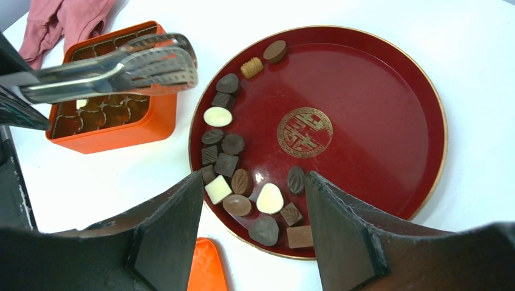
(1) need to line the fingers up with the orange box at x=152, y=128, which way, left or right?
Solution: left
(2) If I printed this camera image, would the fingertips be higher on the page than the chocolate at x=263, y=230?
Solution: yes
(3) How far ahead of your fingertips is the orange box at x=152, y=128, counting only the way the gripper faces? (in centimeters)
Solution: about 16.7 cm
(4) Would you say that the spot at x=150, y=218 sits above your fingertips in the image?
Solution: no
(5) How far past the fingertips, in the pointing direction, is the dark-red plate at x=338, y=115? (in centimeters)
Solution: about 15.8 cm
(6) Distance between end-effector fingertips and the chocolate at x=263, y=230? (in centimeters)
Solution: about 16.1 cm
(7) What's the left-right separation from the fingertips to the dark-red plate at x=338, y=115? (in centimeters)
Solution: right by 10.6 cm
